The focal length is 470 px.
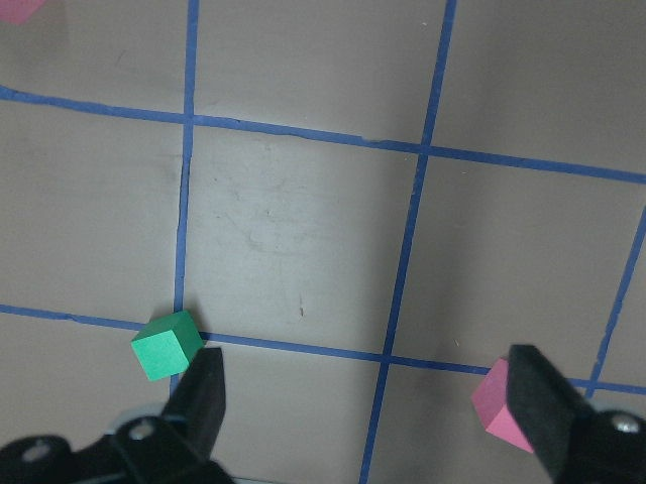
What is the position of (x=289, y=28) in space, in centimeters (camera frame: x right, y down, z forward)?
(-4.0, -20.2, 45.0)

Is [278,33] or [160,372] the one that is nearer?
[278,33]

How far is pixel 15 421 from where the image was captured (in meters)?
0.574

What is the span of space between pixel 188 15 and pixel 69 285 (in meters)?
0.317

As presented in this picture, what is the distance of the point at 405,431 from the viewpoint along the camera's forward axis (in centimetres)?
56.3

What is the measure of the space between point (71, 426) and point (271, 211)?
14.54 inches

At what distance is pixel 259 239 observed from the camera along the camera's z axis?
50.5cm

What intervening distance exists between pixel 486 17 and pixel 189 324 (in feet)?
1.425

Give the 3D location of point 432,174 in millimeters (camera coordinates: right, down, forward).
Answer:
(103, -67, 482)

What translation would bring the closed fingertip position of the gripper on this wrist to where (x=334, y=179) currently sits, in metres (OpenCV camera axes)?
(-0.008, -0.101, 0.327)

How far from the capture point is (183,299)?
20.70 inches

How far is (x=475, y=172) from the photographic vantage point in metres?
0.480

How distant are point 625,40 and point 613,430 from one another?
18.54 inches

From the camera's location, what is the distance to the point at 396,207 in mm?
492

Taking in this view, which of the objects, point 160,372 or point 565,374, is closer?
point 160,372

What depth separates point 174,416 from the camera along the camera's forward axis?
0.357 feet

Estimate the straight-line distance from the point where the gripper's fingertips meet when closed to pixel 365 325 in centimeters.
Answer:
37.4

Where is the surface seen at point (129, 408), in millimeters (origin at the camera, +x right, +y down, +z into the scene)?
(-242, 202, 565)

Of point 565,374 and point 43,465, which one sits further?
point 565,374

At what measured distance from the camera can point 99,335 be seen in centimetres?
53.9

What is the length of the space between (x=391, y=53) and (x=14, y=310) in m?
0.497

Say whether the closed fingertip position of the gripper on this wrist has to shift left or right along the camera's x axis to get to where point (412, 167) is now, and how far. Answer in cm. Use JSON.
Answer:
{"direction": "right", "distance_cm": 7.1}

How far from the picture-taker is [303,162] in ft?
1.583

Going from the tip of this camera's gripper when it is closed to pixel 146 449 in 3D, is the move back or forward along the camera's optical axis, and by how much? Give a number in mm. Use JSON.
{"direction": "back", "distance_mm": 66}

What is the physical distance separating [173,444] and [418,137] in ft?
1.382

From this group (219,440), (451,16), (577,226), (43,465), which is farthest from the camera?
(219,440)

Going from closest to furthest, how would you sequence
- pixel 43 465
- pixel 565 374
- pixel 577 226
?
pixel 43 465 < pixel 577 226 < pixel 565 374
